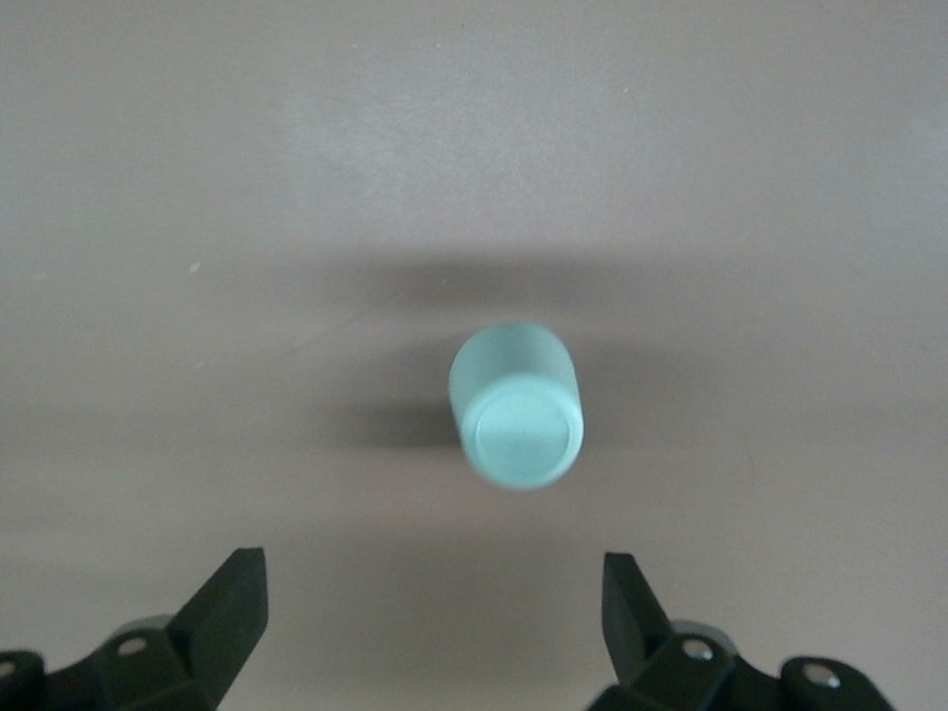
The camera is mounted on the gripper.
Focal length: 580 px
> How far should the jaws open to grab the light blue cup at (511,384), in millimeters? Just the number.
58
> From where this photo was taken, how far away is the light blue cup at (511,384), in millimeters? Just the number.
256
